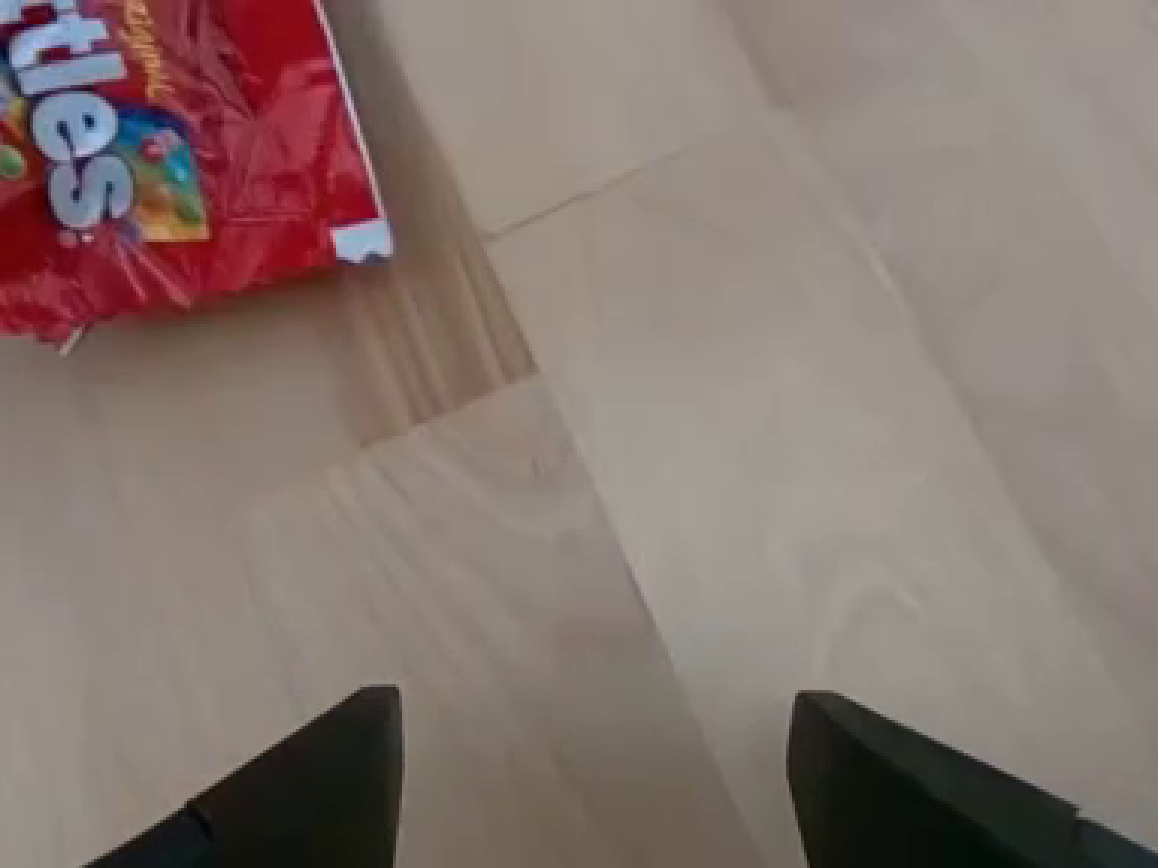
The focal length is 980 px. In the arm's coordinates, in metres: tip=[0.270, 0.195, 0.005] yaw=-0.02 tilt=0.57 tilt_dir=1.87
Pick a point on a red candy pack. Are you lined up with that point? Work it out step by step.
Red candy pack: at (71, 164)
Where the gripper would land: (621, 717)
Gap right in the picture ≈ -0.067 m
Gap up in the picture ≈ 0.070 m
Picture right, in the arm's axes = (cos(yaw), sin(yaw)) = (cos(-0.02), sin(-0.02)) = (1.000, -0.020)
Picture up, in the arm's axes = (-sin(yaw), cos(yaw)) = (0.020, 1.000)
Move = gap right × picture right + gap up × picture up = -0.067 × (1.000, -0.020) + 0.070 × (0.020, 1.000) = (-0.066, 0.071) m
Target = tip + move = (0.270, 0.195) + (-0.066, 0.071) = (0.204, 0.266) m
Distance to move = √((-0.066)² + 0.071²) = 0.097 m
Lined up (within 0.02 m)? 0.097 ≥ 0.02, so no
